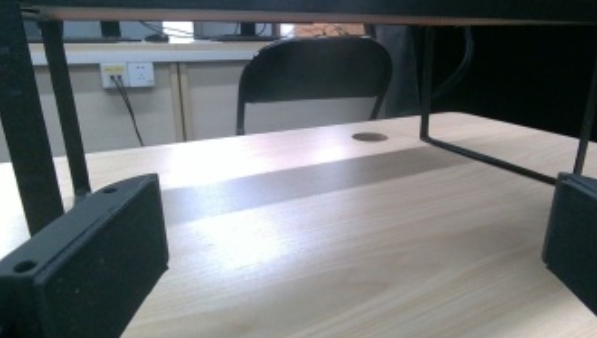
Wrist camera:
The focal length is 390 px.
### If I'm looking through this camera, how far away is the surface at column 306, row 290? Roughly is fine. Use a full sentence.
The surface at column 306, row 290 is at a depth of 23 cm.

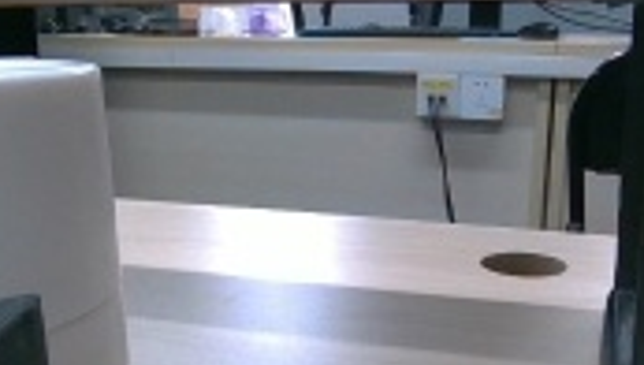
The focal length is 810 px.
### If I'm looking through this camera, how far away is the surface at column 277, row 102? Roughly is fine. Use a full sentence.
The surface at column 277, row 102 is at a depth of 174 cm.

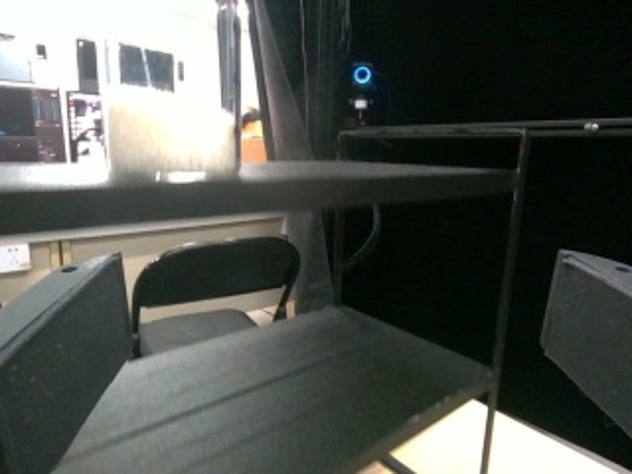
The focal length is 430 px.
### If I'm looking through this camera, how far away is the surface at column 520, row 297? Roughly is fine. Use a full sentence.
The surface at column 520, row 297 is at a depth of 127 cm.

